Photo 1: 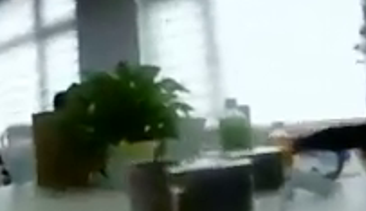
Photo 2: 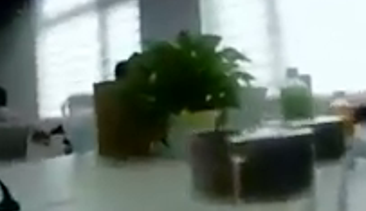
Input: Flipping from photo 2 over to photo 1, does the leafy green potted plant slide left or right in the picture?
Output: left
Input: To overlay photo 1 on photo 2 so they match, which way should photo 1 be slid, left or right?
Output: right
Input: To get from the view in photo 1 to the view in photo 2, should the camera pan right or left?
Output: left
